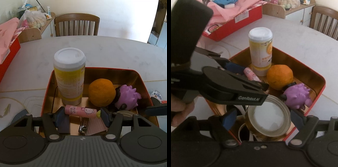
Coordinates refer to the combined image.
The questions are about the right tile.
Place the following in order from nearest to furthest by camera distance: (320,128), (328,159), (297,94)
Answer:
(328,159) < (320,128) < (297,94)

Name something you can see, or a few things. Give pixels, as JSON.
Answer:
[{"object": "tape roll", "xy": [268, 118]}]

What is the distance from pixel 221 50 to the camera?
1.173 feet

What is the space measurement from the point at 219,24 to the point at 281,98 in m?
0.261

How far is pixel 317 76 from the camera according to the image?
0.186m

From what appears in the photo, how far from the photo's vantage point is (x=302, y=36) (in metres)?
0.365

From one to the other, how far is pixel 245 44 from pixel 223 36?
0.372 ft

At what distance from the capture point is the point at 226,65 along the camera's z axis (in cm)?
19.6

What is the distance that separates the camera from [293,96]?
17.5 centimetres

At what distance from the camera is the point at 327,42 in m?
0.341

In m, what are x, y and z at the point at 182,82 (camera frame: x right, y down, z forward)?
(-0.061, -0.001, 0.080)

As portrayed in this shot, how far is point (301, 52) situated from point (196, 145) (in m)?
0.343

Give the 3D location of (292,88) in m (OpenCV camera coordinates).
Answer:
(0.065, 0.008, 0.183)

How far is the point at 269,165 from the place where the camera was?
39 mm

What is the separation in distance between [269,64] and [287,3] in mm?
505

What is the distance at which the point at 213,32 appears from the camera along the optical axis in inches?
14.47

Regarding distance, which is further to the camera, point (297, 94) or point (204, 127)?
point (297, 94)

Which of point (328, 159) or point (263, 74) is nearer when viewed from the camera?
point (328, 159)
